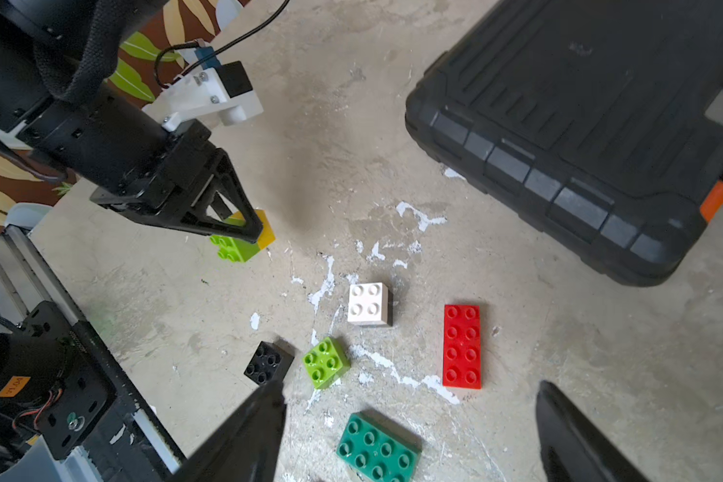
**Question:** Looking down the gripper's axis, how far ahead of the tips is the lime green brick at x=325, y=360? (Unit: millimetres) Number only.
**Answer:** 153

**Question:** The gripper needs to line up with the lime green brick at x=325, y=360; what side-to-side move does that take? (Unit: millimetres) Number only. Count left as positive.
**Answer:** 74

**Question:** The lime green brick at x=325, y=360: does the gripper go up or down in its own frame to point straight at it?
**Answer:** down

